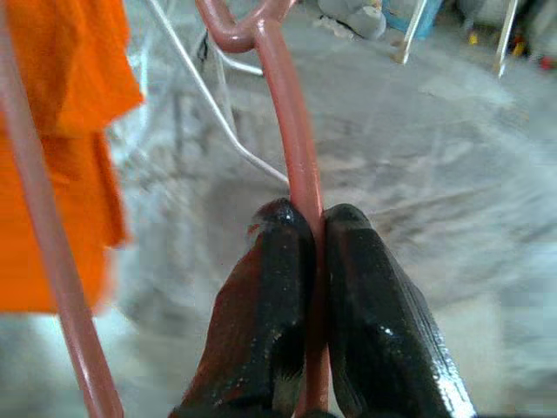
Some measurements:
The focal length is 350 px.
What is the Euclidean distance between point column 147, row 53 and point column 317, row 225? (in metres) Digits only.

1.077

What is the Euclidean distance between point column 530, row 361 and point column 392, row 224? (in metres) Digits only.

0.459

What is the Euclidean distance between point column 249, row 124 and point column 13, row 74? (in metres) Digits only.

1.035

Depth order question: does point column 13, row 74 come after point column 392, row 224 going away from the camera?

no

Where along the depth axis is point column 317, row 225, counting from the camera? (in metres) Digits only.

0.085

Need to know the nearer one: point column 147, row 53 or point column 23, row 119.

point column 23, row 119

Give me the depth of point column 249, row 124. (in metres) Digits only.

1.128

Depth reading at point column 530, row 361? (in metres) Digits only.

0.855

